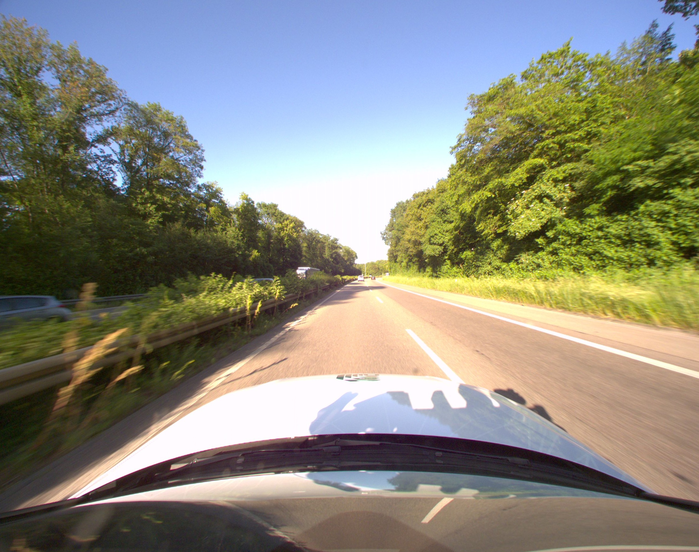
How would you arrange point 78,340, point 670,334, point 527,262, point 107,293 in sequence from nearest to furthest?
1. point 78,340
2. point 670,334
3. point 527,262
4. point 107,293

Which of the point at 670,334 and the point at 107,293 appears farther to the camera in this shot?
the point at 107,293

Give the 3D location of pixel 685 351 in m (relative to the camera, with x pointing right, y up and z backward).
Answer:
(6.23, -1.44, -4.92)

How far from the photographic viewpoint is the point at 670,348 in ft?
16.8

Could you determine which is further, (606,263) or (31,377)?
(606,263)

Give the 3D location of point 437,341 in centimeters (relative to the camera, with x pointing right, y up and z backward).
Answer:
(193, -152, -604)

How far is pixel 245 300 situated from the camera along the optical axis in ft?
24.0

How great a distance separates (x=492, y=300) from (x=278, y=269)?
65427mm

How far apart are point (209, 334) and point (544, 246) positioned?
20.0m

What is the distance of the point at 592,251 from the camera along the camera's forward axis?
1366cm

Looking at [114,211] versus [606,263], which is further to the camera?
[114,211]

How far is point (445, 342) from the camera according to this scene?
19.5 ft

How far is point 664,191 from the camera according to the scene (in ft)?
33.6

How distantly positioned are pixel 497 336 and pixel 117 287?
27.8 meters

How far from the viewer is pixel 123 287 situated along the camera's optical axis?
73.3ft

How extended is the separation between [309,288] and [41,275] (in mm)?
17224

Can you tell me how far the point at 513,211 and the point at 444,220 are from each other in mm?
11837

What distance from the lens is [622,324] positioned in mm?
7597

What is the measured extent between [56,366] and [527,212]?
827 inches

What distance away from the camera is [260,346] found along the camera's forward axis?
19.0ft

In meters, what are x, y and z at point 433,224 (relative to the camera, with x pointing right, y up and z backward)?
(9.36, 5.84, -31.06)

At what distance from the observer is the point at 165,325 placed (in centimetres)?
404

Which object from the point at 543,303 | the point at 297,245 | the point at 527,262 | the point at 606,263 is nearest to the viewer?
the point at 543,303
